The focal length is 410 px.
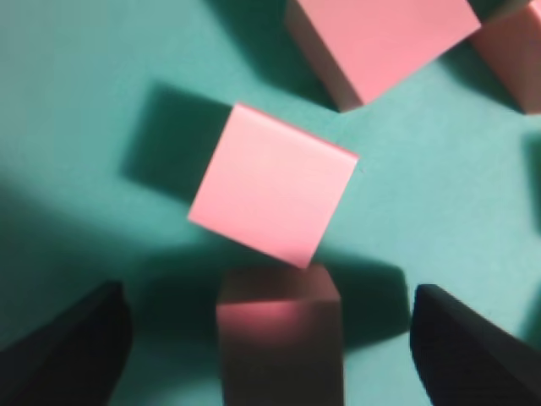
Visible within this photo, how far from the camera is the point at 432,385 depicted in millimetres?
93

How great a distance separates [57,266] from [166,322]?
3.7cm

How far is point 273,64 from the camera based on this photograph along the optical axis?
0.396 feet

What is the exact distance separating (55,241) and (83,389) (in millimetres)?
58

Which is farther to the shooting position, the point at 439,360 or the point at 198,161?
the point at 198,161

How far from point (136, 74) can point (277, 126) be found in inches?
2.07

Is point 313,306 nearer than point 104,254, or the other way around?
point 313,306

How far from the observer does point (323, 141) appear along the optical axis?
0.307 ft

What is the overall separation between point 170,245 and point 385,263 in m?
0.066

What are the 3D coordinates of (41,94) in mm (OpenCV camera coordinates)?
(-66, -27, 120)

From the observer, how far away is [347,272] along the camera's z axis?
12.8 centimetres

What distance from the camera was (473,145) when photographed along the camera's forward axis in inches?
4.90

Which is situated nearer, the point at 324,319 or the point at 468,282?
the point at 324,319

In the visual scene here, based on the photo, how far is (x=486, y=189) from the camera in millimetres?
126

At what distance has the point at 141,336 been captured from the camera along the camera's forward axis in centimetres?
11.1

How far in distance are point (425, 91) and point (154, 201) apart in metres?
0.087

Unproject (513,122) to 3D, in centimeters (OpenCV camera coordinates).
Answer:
(7.1, -1.9, 12.4)

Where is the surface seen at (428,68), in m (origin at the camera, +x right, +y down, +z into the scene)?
(0.045, -0.035, 0.122)

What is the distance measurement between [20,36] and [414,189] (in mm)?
122

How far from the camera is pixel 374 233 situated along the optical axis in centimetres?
12.7

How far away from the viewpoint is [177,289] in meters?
0.127
